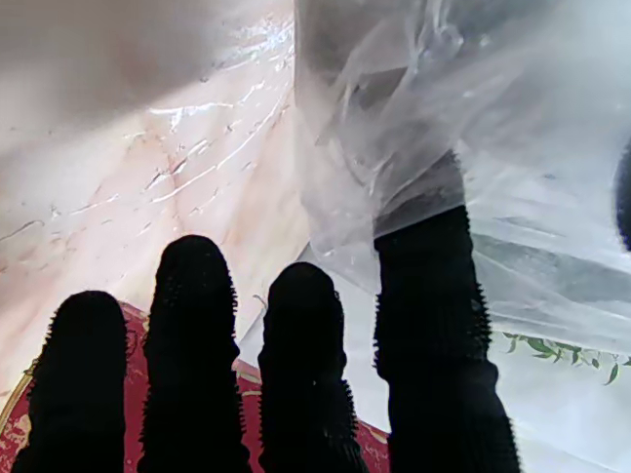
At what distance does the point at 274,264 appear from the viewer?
0.631 m

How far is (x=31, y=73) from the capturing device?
0.158 m

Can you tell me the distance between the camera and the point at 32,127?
0.167 meters

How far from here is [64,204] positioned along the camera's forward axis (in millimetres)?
199

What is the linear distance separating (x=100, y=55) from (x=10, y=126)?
46mm

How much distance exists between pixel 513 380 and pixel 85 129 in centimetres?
58.2

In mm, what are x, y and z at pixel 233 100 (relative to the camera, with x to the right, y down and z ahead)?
(-50, -83, 324)

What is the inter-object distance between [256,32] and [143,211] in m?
0.133

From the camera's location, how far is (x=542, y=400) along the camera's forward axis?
61.8 centimetres

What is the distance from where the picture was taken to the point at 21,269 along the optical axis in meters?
0.189

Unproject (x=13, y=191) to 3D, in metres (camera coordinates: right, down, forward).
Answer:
(-0.099, -0.015, 0.170)

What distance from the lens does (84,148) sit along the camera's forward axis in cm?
19.7

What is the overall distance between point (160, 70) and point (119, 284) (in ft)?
0.358

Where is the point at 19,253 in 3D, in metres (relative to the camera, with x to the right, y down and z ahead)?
(-0.106, 0.006, 0.184)

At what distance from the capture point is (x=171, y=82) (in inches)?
9.53

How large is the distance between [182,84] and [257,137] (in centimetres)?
14.6

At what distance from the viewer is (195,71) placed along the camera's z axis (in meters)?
0.263

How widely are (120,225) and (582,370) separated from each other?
61.7 cm
